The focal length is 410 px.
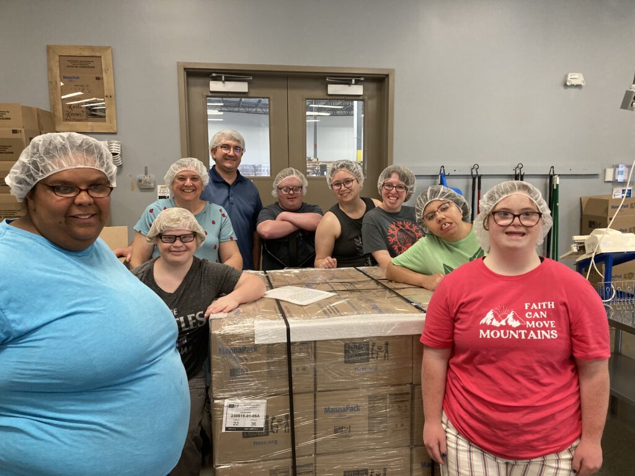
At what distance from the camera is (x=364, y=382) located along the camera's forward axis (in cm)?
143

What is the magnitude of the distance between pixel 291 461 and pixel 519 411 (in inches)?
30.2

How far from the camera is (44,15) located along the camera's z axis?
3213 mm

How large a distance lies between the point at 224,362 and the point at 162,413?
348 millimetres

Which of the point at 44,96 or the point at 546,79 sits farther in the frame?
the point at 546,79

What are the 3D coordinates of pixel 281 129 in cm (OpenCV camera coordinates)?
(-33, -99, 377)

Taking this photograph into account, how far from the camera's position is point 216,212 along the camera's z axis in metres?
2.27

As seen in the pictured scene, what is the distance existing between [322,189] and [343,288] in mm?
2223

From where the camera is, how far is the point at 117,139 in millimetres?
3420

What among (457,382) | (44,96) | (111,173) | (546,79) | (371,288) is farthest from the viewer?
(546,79)

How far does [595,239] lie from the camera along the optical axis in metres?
1.89

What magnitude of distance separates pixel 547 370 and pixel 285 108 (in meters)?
3.16

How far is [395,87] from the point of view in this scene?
12.2ft

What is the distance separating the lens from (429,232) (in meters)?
1.80

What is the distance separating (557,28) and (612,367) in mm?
3255

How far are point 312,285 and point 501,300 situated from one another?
879 mm

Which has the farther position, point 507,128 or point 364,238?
point 507,128

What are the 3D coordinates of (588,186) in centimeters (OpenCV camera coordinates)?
(271, -51, 414)

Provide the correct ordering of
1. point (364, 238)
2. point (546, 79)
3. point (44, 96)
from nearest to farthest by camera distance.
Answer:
point (364, 238)
point (44, 96)
point (546, 79)

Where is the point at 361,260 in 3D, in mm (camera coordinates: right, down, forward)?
(254, 132, 2408)

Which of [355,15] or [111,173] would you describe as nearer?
[111,173]

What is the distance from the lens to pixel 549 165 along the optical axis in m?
4.02

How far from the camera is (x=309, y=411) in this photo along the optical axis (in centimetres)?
141
